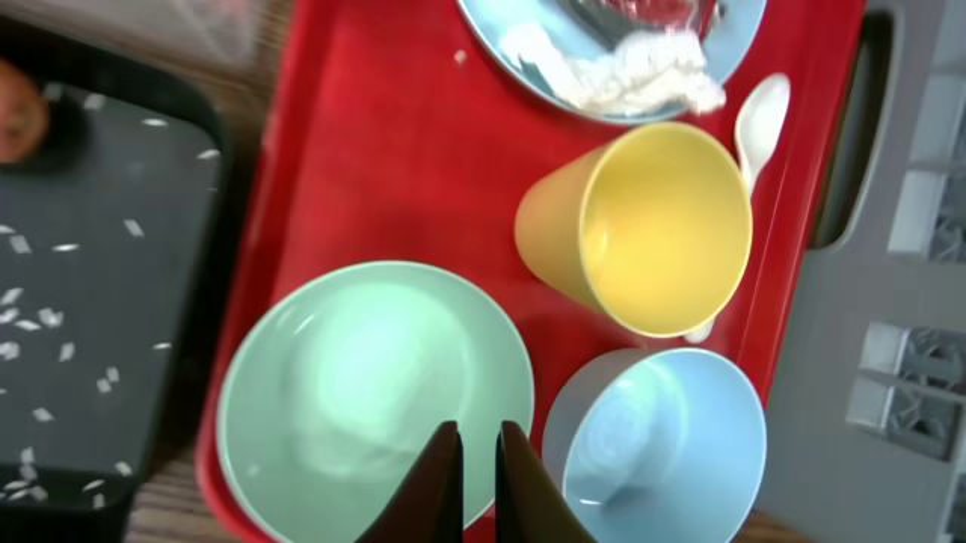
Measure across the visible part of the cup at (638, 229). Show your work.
Physical size: about 7.7 cm
Edge pixels: (598, 149), (689, 331)
Apparent size = sqrt((689 - 598)^2 + (331 - 149)^2) = 203 px
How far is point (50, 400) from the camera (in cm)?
19.1
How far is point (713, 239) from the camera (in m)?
0.202
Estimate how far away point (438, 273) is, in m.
0.190
